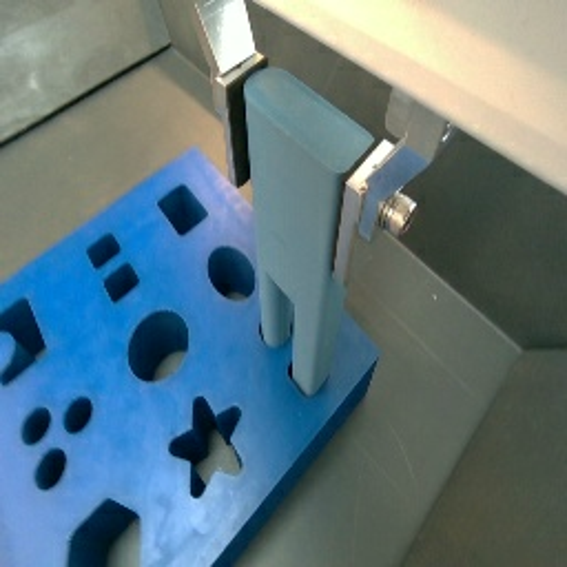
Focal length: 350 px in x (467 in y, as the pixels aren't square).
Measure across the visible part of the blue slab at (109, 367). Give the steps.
Actual span ≈ 24.2 cm
Edges: (23, 271), (256, 531)
Span in pixels = √((256 − 23)² + (531 − 271)²) = 349 px
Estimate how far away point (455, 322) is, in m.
0.305
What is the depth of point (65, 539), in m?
0.198
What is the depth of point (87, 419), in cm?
24.6
